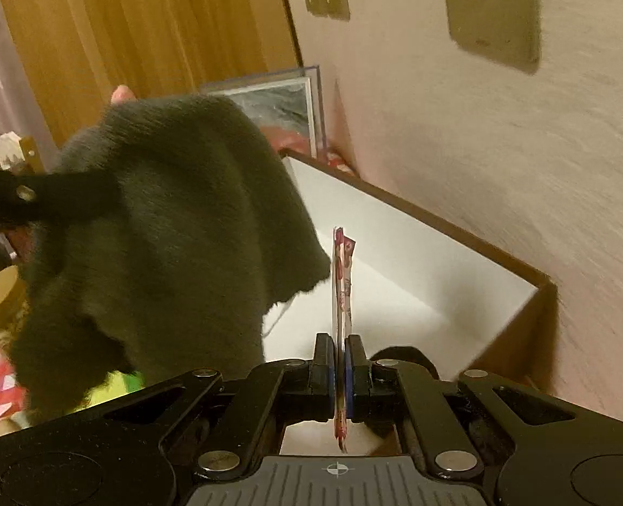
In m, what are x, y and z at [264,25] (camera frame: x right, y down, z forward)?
(-0.090, -0.414, 0.654)

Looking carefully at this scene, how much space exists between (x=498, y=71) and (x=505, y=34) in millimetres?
30

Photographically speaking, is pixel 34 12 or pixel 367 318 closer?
pixel 367 318

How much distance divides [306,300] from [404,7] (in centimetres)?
30.7

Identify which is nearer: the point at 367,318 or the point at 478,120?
the point at 478,120

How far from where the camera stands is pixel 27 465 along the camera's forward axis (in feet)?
0.15

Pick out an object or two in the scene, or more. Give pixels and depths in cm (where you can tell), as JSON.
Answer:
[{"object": "yellow-lidded jar", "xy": [0, 301], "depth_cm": 35.1}, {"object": "thin flat pink-patterned packet", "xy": [343, 274]}, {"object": "box", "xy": [446, 263], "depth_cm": 31.6}]

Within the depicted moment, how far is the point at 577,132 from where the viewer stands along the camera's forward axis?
0.562 ft

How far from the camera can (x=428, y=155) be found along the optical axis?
365mm

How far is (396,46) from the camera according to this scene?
0.34 meters

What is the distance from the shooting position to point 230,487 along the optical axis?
51 mm

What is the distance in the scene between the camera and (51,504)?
0.04 metres

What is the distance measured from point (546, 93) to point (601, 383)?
0.19 m

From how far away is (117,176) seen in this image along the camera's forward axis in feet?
0.46

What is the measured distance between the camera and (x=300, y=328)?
0.41 meters

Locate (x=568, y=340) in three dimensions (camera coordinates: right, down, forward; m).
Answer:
(0.177, 0.061, 0.235)

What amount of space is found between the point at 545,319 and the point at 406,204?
147mm

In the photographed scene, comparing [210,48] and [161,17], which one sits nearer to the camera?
[161,17]
